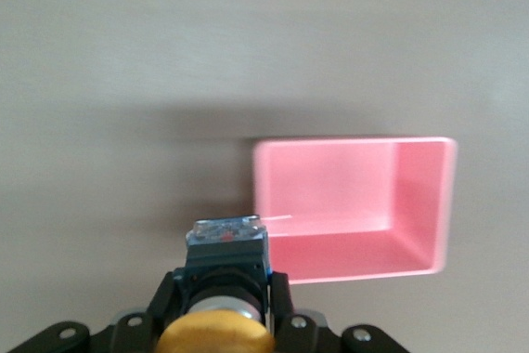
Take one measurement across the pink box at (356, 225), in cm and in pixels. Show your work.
Physical size ≈ 12.2 cm
Opposite edges: (354, 140), (358, 279)
Apparent size = √((358 - 354)² + (279 - 140)²) = 139 px
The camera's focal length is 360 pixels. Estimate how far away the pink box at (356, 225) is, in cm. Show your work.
Distance from the camera = focal length · physical size / apparent size = 360 · 12.2 / 139 = 31.6 cm
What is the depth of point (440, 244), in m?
0.28
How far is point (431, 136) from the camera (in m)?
0.34
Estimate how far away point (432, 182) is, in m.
0.28
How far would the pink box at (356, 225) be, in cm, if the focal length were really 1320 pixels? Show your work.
Distance from the camera = focal length · physical size / apparent size = 1320 · 12.2 / 139 = 115.9 cm
